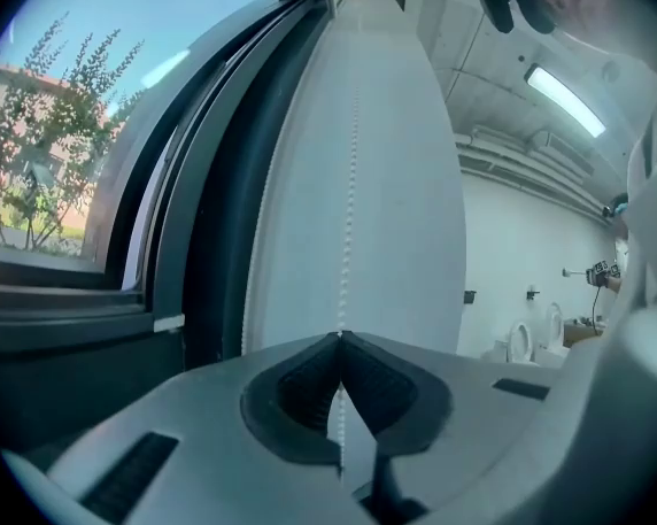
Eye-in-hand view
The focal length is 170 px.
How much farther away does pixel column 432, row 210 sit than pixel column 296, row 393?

8 cm

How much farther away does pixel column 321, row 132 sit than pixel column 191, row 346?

4 cm

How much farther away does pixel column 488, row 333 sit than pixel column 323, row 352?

129 cm

